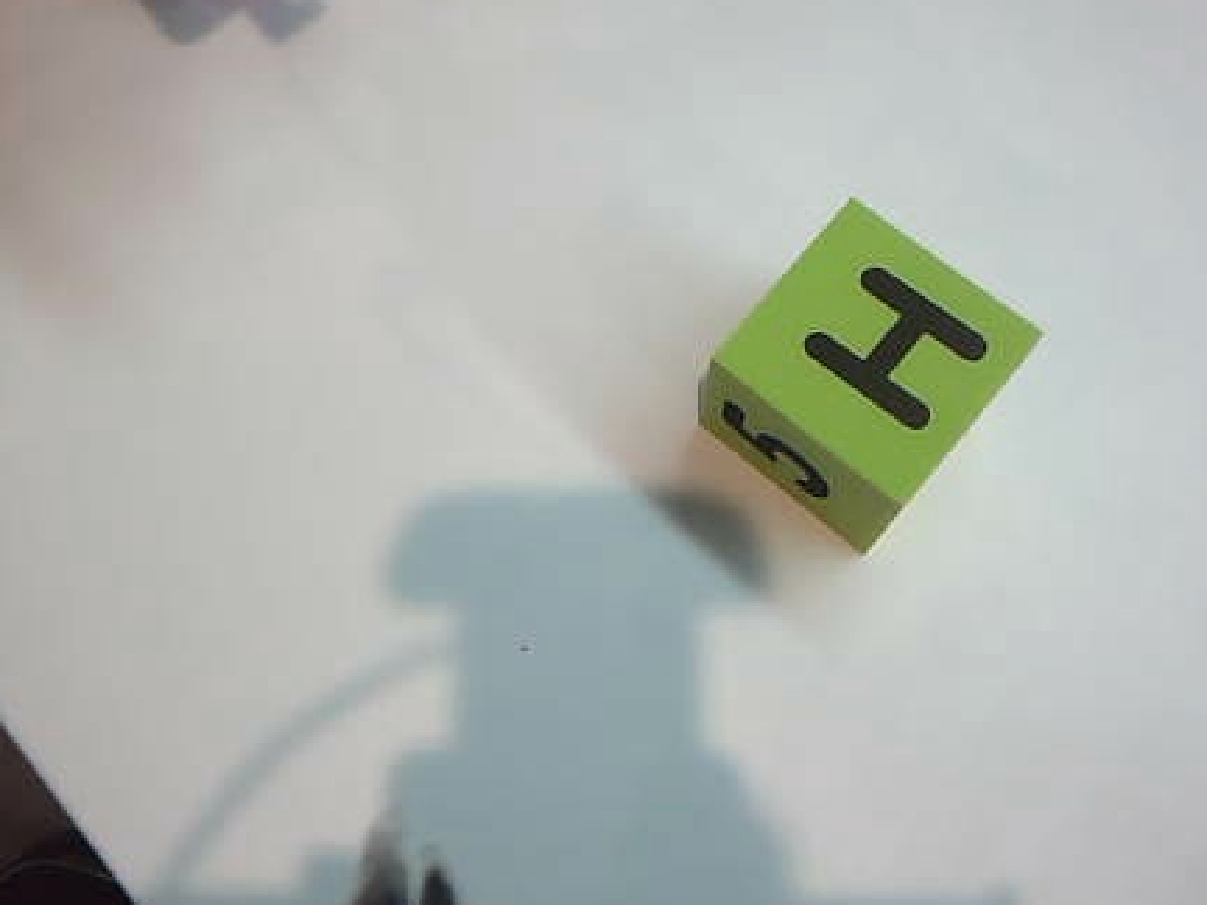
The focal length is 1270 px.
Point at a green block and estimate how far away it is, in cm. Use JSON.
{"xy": [870, 353], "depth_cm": 27.4}
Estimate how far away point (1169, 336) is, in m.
0.322
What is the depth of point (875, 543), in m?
0.310
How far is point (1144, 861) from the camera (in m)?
0.285
